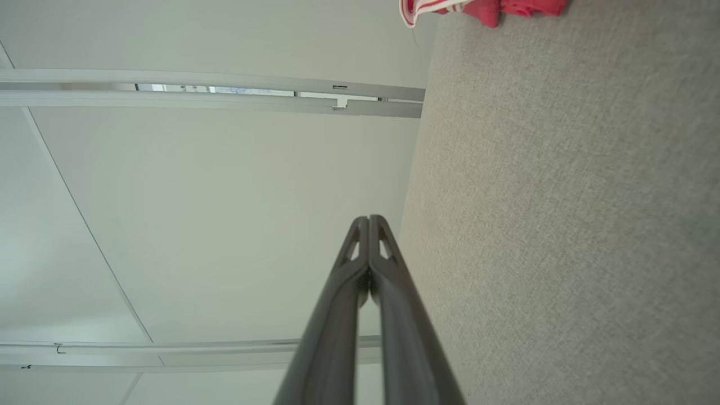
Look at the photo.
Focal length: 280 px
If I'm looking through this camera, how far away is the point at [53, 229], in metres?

Close to 0.824m.

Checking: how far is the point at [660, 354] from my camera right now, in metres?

Maybe 0.112m.

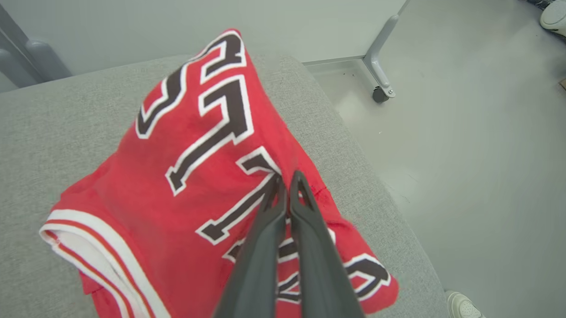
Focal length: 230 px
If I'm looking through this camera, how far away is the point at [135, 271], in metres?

Close to 0.136m.

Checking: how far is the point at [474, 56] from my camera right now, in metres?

Maybe 1.318m.

